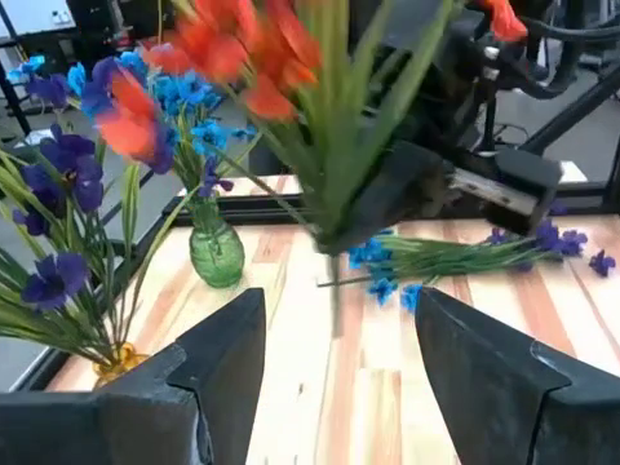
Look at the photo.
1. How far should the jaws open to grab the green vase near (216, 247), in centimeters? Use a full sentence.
The real width of the green vase near (216, 247) is roughly 6.6 cm.
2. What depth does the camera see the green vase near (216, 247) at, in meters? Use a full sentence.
The green vase near (216, 247) has a depth from the camera of 0.565 m.
